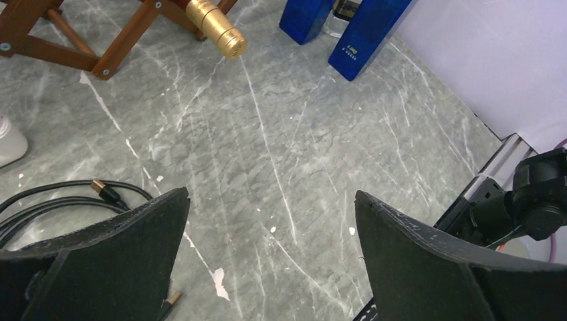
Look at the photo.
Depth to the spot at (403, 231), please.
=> 9.1 centimeters
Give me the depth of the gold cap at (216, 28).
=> 27.9 centimeters
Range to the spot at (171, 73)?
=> 40.0 centimeters
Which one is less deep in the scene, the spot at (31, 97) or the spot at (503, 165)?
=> The spot at (31, 97)
